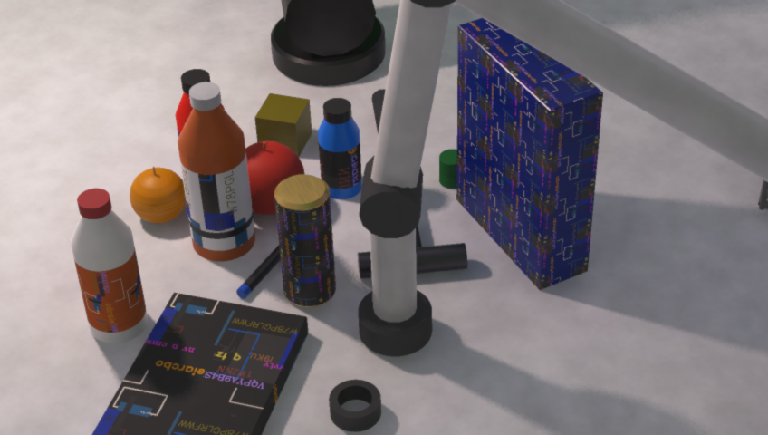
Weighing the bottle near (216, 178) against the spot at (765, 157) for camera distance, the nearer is the spot at (765, 157).
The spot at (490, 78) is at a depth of 1.39 m.
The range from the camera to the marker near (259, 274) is 1.46 m.
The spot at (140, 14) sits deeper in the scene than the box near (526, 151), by 0.50 m.
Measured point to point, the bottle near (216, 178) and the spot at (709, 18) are 0.74 m apart.
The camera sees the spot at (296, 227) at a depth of 1.37 m.
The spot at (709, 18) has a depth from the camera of 1.82 m.
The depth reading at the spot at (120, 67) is 1.77 m.
